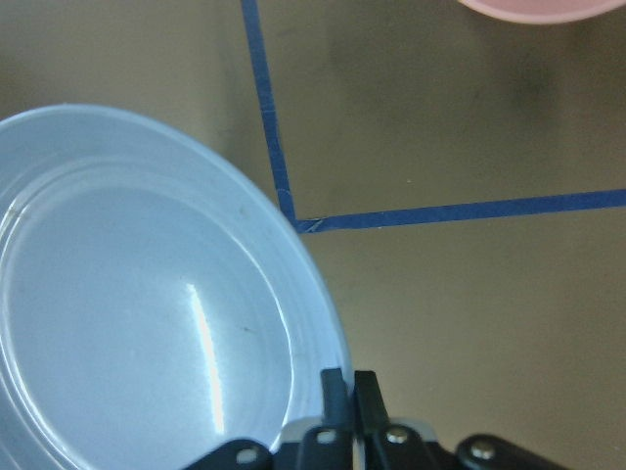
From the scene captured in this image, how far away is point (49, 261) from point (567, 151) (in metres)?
0.271

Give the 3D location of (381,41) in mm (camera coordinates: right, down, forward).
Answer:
(39, -111, 262)

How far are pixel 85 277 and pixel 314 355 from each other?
0.352 feet

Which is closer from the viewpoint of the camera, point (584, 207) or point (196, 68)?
point (584, 207)

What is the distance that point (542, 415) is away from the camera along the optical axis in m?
0.300

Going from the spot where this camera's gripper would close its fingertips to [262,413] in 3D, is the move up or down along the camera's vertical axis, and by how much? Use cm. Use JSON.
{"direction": "down", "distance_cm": 2.1}

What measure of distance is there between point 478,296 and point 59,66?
12.86 inches

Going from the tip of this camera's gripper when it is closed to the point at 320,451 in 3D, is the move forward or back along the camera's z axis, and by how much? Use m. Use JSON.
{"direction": "back", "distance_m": 0.053}

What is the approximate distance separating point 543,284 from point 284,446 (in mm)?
217

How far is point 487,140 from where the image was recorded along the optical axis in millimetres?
263

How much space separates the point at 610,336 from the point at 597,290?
3.1cm

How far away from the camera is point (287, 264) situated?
18.0 cm

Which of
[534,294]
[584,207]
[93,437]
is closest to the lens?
[93,437]

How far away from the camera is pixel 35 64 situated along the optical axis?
32.4cm

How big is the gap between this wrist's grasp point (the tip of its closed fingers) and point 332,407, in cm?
3.2

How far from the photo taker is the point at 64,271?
0.663 ft

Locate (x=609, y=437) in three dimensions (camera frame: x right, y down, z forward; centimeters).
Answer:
(19.1, 13.1, 29.2)

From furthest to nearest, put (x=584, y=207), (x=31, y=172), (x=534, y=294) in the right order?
(x=534, y=294), (x=584, y=207), (x=31, y=172)

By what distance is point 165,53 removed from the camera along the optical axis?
29.7cm

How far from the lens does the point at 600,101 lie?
0.243 metres

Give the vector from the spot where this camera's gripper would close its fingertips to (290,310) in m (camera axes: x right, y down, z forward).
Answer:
(-0.022, -0.026, 0.027)

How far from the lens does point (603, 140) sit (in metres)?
0.247

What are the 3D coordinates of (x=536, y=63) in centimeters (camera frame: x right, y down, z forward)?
(12.0, -9.3, 24.5)

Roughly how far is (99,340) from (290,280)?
96 millimetres

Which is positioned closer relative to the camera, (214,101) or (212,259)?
(212,259)

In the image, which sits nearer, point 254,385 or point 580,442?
point 254,385

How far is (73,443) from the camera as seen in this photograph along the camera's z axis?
8.57 inches
